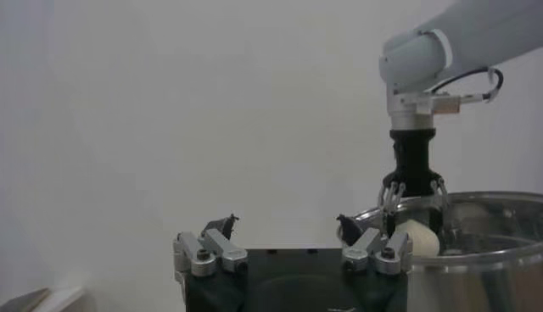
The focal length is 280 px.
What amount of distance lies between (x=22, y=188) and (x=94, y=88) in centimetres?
29.0

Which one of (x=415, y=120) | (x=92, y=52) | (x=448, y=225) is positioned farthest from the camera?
(x=92, y=52)

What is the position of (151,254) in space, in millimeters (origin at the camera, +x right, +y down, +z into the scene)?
(-295, 236, 673)

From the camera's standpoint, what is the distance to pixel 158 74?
64.5 centimetres

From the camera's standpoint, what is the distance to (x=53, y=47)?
0.627 meters

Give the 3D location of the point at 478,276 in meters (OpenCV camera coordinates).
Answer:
(0.192, 0.111, 0.257)

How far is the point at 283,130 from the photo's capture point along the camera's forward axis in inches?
26.42

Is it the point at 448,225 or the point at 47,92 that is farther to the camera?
the point at 47,92

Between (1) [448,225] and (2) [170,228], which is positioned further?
(2) [170,228]

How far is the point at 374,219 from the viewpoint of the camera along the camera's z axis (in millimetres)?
496

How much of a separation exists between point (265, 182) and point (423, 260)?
1.431 ft

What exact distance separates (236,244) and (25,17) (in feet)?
2.305

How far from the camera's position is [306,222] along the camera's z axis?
68.9cm

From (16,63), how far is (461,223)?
97.0cm

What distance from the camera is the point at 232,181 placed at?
2.209 ft

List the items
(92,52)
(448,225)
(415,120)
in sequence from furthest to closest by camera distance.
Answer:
(92,52) > (448,225) > (415,120)

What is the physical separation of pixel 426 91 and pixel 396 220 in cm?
20.2

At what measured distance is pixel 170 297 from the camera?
68.1 cm

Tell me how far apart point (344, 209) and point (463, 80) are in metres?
0.437

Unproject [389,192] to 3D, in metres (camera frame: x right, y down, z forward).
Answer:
(0.183, 0.055, 0.438)

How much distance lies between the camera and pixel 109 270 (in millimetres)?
669

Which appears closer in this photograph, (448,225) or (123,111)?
(448,225)

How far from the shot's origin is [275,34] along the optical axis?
65.3 cm
